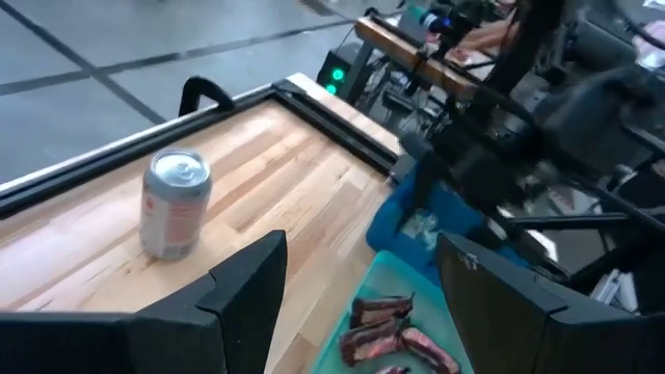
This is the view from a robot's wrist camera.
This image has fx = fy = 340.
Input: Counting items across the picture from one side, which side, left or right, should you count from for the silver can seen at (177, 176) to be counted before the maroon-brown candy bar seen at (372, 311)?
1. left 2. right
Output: 1
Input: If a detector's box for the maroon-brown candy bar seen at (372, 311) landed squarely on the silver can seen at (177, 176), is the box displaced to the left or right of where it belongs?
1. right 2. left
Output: 2
